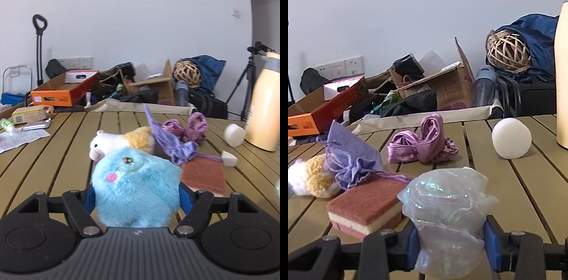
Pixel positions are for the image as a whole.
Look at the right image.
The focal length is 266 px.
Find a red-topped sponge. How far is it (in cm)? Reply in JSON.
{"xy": [367, 208], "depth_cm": 25.3}
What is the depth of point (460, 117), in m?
0.708
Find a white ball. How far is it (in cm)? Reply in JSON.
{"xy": [511, 138], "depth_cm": 40.3}
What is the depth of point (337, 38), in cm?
110.6
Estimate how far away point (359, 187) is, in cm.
29.8
